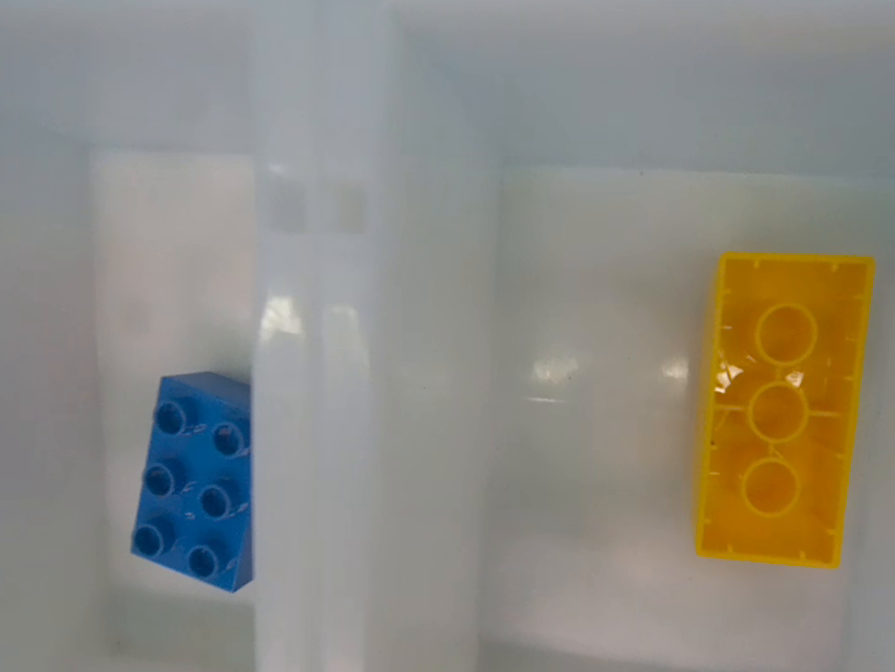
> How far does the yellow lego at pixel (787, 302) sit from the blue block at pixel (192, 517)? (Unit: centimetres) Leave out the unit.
15.7
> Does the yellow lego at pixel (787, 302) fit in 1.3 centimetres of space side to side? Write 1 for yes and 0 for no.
0
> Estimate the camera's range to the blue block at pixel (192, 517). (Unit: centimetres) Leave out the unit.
16.5
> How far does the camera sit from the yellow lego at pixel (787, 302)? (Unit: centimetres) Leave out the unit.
13.3
